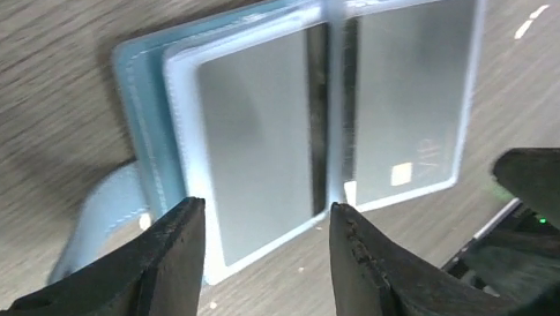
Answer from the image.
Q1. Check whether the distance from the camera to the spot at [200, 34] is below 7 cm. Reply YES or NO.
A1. NO

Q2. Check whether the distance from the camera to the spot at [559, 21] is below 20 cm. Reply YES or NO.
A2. NO

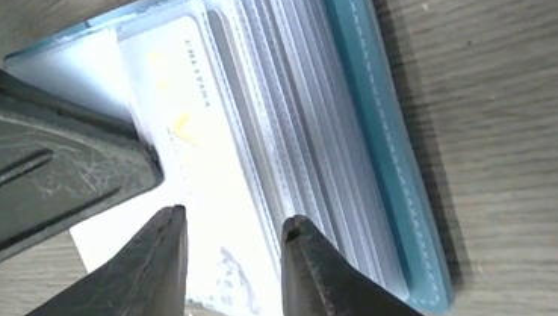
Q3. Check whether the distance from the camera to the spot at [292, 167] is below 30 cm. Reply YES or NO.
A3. YES

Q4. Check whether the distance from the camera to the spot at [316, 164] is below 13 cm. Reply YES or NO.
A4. NO

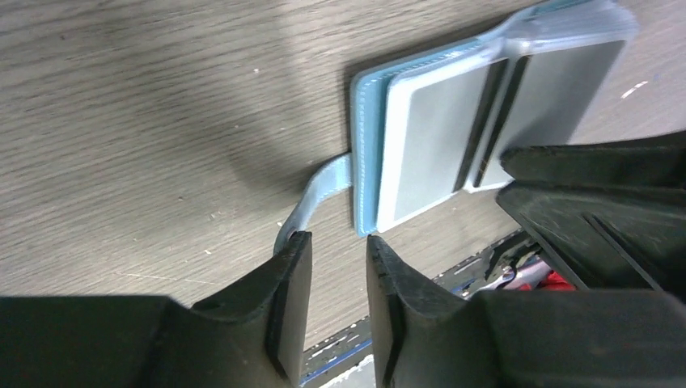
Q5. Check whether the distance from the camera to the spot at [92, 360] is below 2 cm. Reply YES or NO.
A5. NO

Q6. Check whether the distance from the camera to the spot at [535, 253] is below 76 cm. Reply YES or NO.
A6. YES

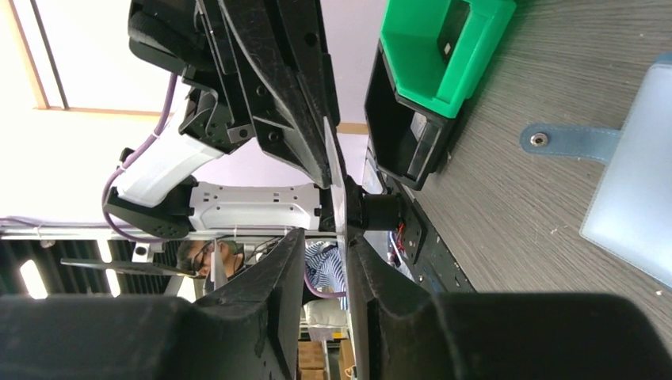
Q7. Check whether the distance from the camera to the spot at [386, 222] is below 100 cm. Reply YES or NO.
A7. YES

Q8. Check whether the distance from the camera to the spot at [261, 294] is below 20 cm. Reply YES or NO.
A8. YES

